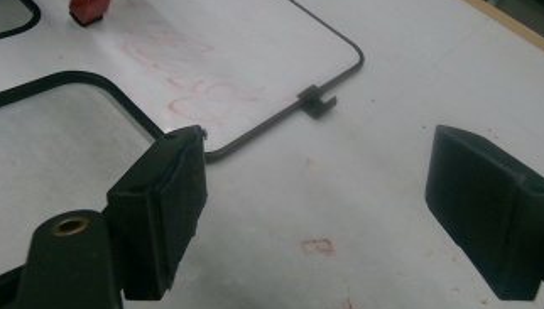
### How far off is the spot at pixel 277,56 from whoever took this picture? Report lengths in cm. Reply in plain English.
Roughly 23.2 centimeters.

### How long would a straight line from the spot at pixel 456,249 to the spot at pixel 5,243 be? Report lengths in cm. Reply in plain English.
Looks like 19.1 centimeters.

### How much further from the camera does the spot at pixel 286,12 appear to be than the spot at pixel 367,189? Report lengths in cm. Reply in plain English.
Looks like 8.0 centimeters.

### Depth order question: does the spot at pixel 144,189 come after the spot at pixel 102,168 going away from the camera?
no

